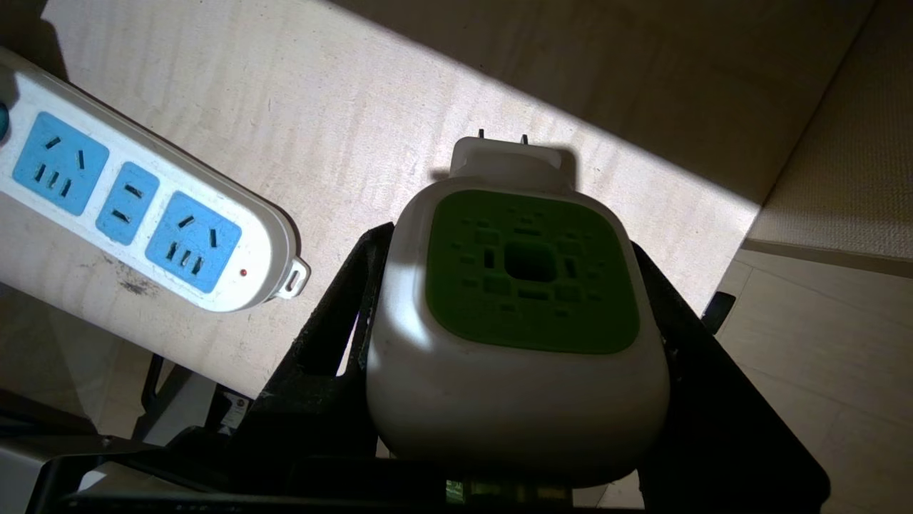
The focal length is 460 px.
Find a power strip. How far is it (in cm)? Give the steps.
Pixel: (100, 175)
Edges: (103, 250), (166, 142)
Apparent size = sqrt((166 - 103)^2 + (250 - 142)^2) = 125 px
Physical size ≈ 5.9 cm
Distance from the camera = focal length * physical size / apparent size = 460 * 5.9 / 125 = 21.7 cm
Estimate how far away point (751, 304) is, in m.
0.928
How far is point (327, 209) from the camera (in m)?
0.232
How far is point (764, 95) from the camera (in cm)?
20.7
